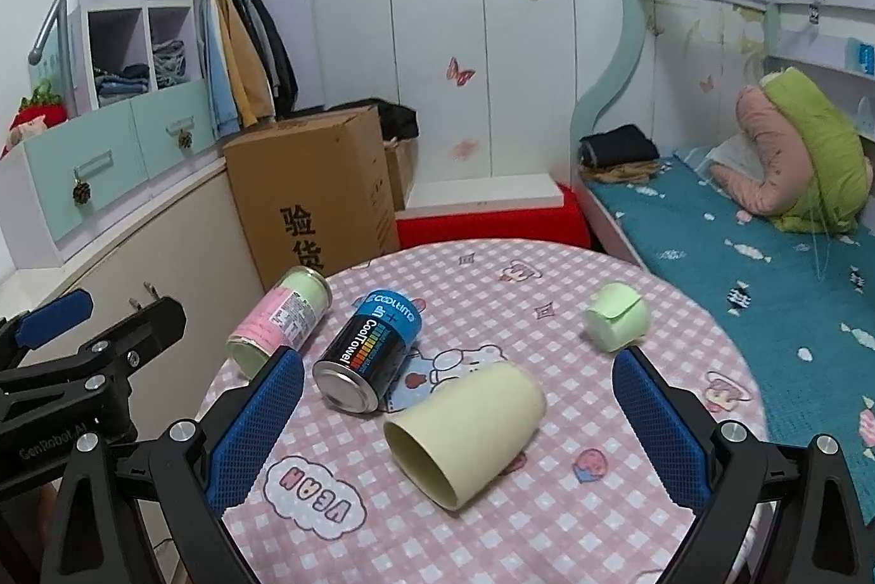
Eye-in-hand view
Quick one: the blue-black can at [357, 369] narrower than 10 cm?
Answer:
Yes.
To move the cup at [466, 433] onto the spot where the blue-black can at [357, 369] is, which way and how far in camera left/right, up/down and forward/back? Answer in centimeters.
Answer:
left: 8.6, up: 1.6 and forward: 7.2
